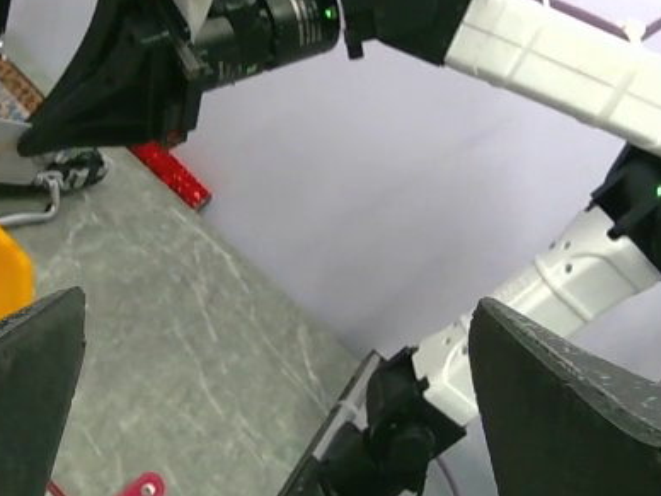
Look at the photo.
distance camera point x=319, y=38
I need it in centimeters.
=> 41.0
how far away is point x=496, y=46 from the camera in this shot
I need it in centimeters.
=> 40.9
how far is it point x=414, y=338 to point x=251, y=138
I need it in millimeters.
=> 333
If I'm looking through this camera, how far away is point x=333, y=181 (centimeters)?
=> 84.5
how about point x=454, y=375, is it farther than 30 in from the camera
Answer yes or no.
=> no
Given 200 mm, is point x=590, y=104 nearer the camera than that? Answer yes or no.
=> no
